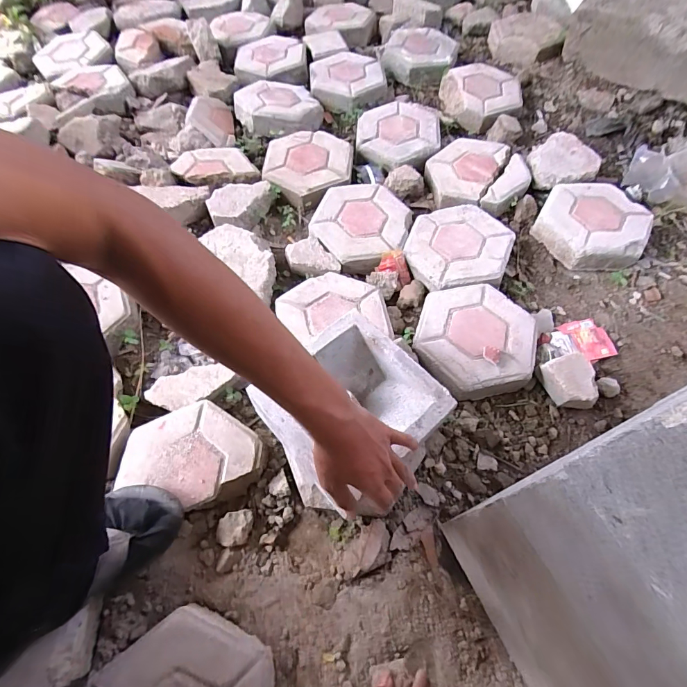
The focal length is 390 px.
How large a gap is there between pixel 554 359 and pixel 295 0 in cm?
140.7

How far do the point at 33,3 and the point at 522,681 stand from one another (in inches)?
80.29

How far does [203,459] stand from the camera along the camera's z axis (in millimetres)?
562

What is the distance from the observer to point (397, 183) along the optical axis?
869mm

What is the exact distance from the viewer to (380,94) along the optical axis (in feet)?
3.461

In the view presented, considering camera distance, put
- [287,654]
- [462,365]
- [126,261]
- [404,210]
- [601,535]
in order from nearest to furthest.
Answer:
[601,535], [126,261], [287,654], [462,365], [404,210]

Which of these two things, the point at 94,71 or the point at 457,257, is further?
the point at 94,71

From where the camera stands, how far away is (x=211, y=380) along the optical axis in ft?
2.086

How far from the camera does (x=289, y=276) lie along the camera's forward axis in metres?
0.789

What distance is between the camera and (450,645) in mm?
498

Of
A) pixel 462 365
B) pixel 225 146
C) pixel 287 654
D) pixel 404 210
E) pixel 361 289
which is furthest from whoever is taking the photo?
pixel 225 146

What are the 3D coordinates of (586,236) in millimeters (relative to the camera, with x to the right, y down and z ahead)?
(479, -211, 767)

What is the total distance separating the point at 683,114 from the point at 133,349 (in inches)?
55.42

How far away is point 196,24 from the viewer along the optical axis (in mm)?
1041

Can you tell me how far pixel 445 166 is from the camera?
897 mm

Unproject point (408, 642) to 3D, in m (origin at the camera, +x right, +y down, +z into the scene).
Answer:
(0.083, 0.382, 0.497)

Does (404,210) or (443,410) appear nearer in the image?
(443,410)

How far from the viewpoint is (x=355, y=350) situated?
56.6 cm

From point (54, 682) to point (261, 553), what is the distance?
247mm

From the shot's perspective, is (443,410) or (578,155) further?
(578,155)

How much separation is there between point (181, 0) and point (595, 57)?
51.10 inches

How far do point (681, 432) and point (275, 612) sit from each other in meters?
0.527

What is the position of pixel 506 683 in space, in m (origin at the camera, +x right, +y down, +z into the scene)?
(0.199, 0.417, 0.476)
